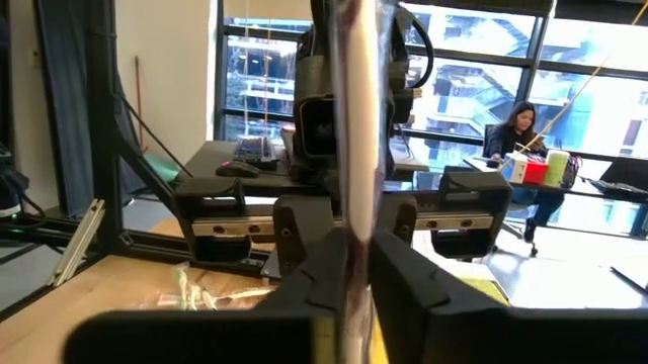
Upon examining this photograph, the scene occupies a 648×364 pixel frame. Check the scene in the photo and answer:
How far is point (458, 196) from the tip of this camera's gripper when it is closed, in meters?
0.103

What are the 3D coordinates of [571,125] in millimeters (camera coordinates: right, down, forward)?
(2432, -560, 3274)

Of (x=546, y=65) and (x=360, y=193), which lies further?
(x=546, y=65)

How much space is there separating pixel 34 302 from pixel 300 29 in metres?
3.302

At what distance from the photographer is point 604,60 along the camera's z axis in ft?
10.308

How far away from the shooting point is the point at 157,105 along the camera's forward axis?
335.1 cm

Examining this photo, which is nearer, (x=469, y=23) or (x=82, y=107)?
(x=82, y=107)

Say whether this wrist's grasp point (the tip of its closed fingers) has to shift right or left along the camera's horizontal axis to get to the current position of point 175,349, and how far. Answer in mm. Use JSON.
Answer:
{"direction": "left", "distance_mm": 27}

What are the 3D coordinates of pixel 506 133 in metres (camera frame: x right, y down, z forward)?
(1.572, -0.423, 2.907)

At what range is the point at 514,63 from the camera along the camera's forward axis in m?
3.256

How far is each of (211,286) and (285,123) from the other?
3.089 metres

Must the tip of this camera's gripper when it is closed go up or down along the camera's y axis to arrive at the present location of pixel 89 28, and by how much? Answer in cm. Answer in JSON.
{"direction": "up", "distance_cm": 25.5}

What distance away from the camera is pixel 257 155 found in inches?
44.86

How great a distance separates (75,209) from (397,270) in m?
3.026

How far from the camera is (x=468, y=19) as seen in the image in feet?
10.605

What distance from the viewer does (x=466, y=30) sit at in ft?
10.673

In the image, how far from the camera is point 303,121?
172mm

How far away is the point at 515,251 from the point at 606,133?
5.233 feet

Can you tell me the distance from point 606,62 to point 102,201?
4.186 m

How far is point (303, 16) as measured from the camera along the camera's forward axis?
128.03 inches

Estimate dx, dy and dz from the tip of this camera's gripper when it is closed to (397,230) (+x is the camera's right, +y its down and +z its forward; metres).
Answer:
(0.025, 0.007, 0.063)

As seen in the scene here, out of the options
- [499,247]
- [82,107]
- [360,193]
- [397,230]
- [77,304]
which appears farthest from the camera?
[499,247]

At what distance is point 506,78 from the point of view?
129.55 inches

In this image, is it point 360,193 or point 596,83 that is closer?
point 360,193

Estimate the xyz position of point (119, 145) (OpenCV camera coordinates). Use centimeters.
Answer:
(-35.8, -6.2, 55.3)

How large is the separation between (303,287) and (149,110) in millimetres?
3869

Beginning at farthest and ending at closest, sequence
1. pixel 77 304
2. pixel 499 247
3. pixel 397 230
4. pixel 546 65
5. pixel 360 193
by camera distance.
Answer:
pixel 546 65, pixel 499 247, pixel 77 304, pixel 397 230, pixel 360 193
